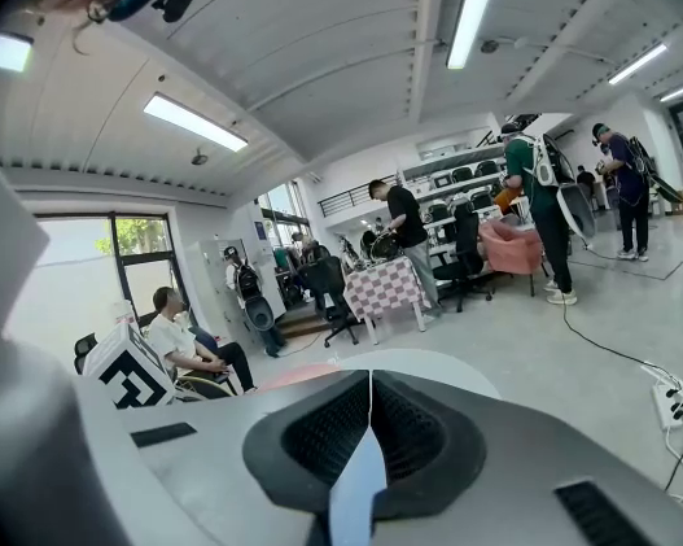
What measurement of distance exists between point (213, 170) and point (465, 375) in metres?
3.746

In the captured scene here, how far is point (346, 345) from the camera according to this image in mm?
2052

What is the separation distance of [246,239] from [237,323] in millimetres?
1923

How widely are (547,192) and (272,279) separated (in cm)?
400.6

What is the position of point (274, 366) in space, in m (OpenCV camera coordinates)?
(-0.811, 1.081, 2.161)

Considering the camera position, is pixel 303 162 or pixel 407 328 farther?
pixel 303 162

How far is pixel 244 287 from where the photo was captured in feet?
8.405

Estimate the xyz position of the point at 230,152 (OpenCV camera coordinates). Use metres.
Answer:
(-1.625, -1.686, 2.420)

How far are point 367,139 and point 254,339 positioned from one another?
360.6 cm

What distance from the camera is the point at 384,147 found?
449.3 cm

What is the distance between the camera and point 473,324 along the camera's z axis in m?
1.463

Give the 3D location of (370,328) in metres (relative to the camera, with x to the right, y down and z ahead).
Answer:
(0.268, 0.540, 1.838)

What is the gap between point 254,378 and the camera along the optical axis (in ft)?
6.631

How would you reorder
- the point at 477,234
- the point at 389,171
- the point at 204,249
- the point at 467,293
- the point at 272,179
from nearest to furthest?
the point at 477,234
the point at 467,293
the point at 204,249
the point at 272,179
the point at 389,171

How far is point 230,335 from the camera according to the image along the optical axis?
2.633m

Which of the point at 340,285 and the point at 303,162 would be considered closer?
the point at 340,285

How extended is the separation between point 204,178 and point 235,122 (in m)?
1.334

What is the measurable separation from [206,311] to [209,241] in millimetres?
1023

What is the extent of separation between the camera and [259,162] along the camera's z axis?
2.934 meters

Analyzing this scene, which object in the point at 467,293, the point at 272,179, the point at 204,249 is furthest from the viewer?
the point at 272,179

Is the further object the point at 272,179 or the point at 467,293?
the point at 272,179

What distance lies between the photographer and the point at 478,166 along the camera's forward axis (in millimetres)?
2100

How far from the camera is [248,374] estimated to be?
152.7cm
